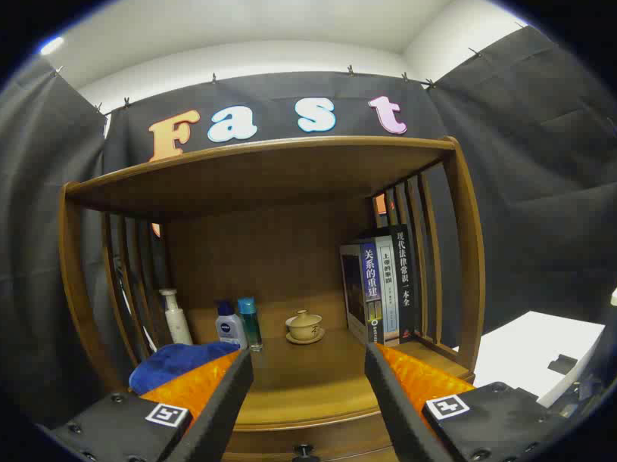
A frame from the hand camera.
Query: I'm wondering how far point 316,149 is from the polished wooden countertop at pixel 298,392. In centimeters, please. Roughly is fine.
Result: 40
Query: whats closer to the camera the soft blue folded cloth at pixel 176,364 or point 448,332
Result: soft blue folded cloth at pixel 176,364
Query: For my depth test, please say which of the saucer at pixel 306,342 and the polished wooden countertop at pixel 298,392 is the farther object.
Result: saucer
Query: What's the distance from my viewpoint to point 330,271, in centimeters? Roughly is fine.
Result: 62
